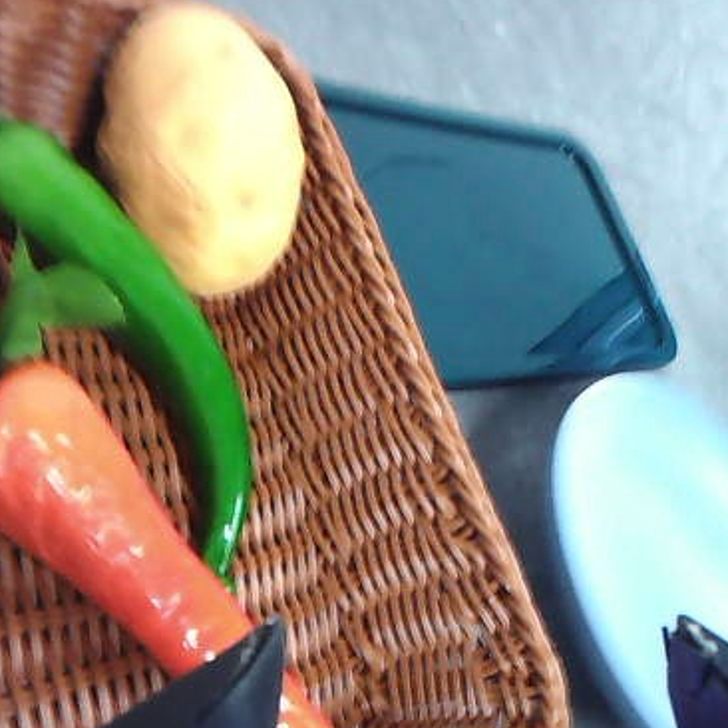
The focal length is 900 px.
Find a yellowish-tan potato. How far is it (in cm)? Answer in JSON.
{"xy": [199, 148], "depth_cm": 28.3}
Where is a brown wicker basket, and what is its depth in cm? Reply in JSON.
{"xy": [376, 546], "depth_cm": 31.2}
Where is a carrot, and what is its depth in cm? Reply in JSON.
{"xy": [36, 456], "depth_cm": 23.5}
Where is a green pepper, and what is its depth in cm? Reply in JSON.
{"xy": [18, 168], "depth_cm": 27.1}
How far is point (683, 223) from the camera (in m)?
0.634
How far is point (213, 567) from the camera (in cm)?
27.5
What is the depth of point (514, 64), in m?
0.576
